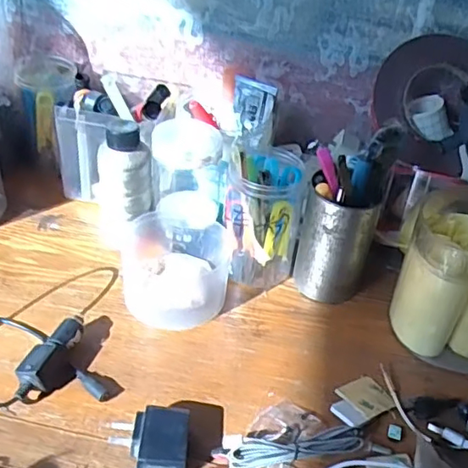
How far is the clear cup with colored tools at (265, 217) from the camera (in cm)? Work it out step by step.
Edges: (272, 147), (254, 288)
Real size: about 13.6 cm
Size in pixels = sqrt((272 - 254)^2 + (288 - 147)^2) = 142 px
Focal length: about 580 px
Distance from the camera = focal length * real size / size in pixels = 580 * 13.6 / 142 = 55.5 cm
